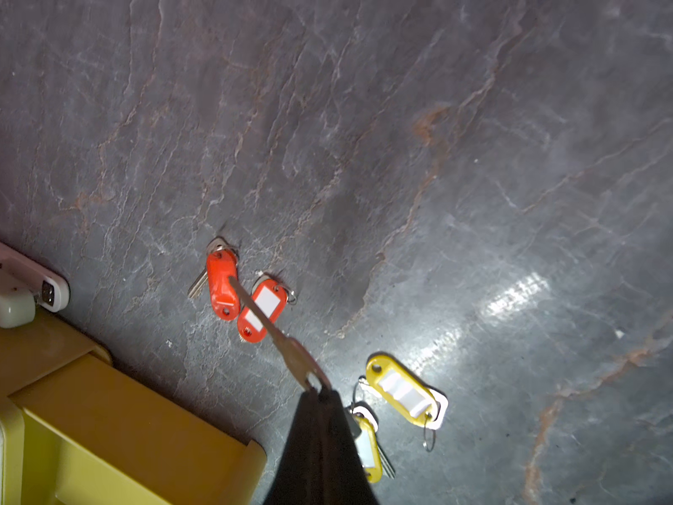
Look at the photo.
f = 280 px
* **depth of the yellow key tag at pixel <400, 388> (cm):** 17.5
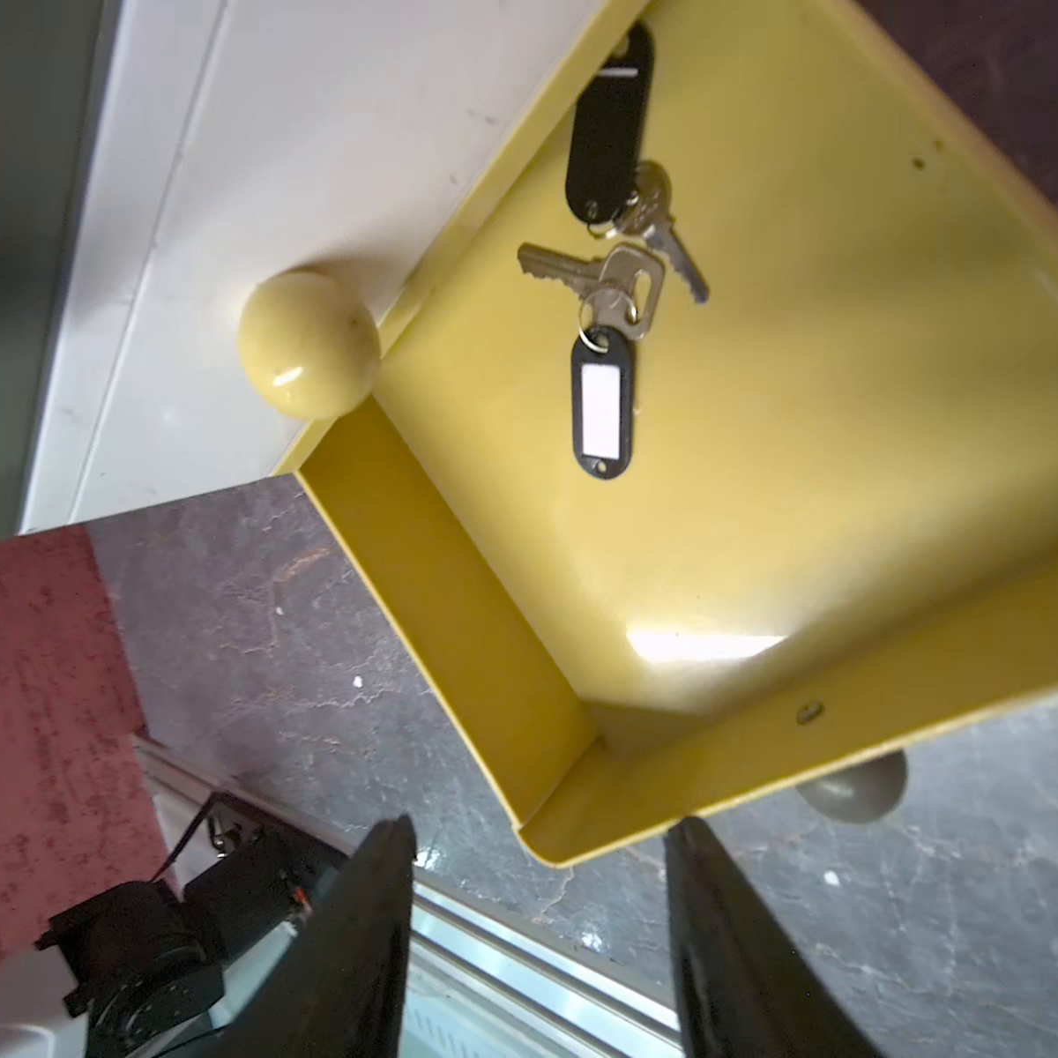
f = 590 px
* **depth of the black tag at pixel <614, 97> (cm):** 17.0
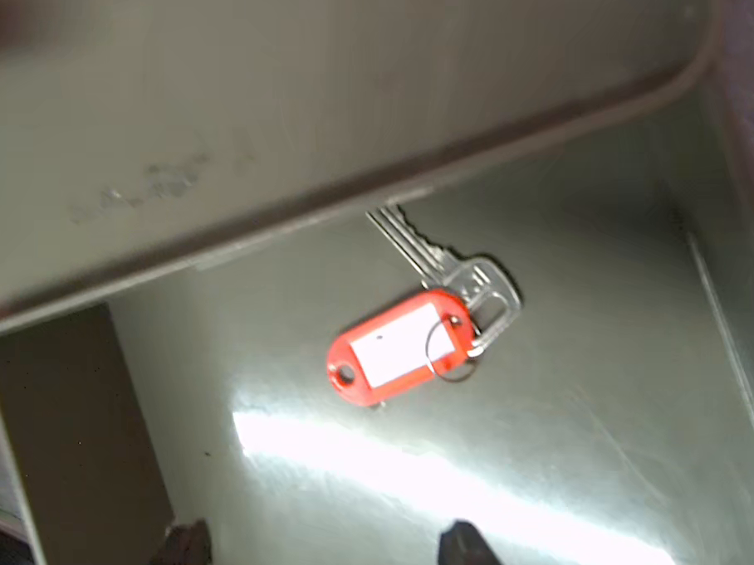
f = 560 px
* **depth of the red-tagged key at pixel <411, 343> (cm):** 16.6
